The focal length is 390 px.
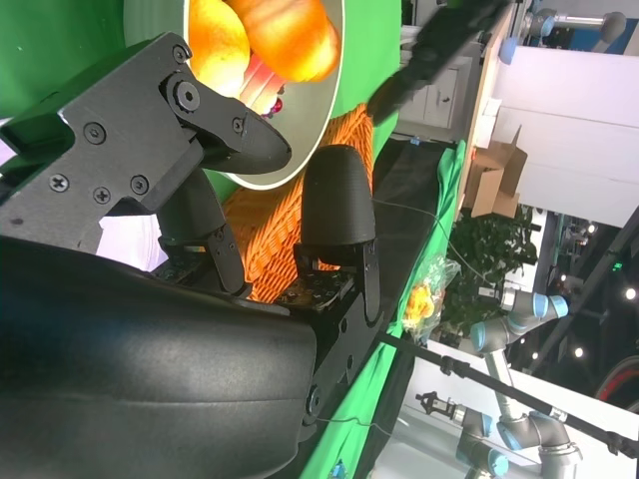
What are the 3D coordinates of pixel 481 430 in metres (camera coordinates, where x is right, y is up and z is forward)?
(0.568, -0.695, 1.388)

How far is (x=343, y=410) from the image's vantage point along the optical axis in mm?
868

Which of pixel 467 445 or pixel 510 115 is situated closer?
pixel 467 445

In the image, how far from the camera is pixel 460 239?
146.51 inches

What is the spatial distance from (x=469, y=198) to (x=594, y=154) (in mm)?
733

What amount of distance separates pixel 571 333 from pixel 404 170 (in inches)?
180.65

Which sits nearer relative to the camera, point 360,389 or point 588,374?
point 360,389

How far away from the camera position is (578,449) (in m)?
1.442

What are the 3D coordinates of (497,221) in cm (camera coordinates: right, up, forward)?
(171.0, 17.2, 382.0)

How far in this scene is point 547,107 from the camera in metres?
2.122

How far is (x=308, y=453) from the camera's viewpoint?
31.94 inches

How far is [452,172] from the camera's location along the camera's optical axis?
4.288 ft

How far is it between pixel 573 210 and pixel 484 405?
4.917 ft

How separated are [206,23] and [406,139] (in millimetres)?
1249

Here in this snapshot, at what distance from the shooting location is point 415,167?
1308 millimetres

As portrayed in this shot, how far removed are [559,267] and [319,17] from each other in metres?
4.905

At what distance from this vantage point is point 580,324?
452.5cm

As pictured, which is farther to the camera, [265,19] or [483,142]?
[483,142]

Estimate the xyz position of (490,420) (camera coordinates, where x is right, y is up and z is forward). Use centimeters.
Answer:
(62.0, -68.1, 143.6)

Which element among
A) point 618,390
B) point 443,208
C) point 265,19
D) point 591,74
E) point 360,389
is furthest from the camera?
point 618,390

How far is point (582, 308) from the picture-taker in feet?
14.490

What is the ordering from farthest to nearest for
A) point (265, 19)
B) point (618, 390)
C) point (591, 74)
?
point (618, 390) > point (591, 74) > point (265, 19)

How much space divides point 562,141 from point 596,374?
3.198 meters
